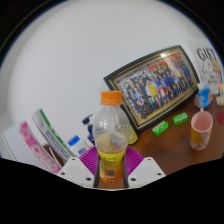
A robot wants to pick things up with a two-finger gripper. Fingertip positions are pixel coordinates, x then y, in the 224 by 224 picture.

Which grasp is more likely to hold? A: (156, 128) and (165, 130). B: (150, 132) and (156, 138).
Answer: A

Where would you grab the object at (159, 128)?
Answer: [[155, 135], [169, 125]]

